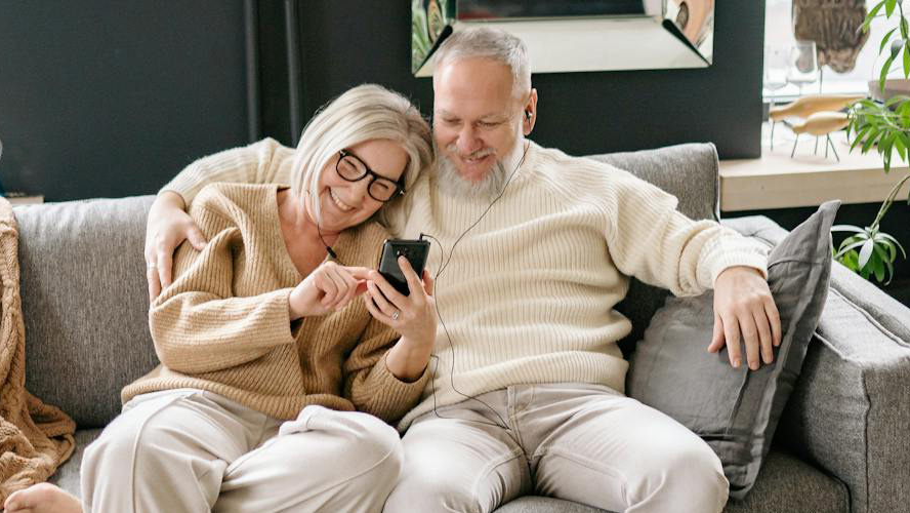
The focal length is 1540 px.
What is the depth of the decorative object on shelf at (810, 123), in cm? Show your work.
Endpoints: (767, 118), (865, 96)
Actual span ~ 20.5 cm
Span in the image = sqrt((865 - 767)**2 + (118 - 96)**2) = 100 px
Depth = focal length * actual span / span in the image = 1540 * 20.5 / 100 = 315.7 cm
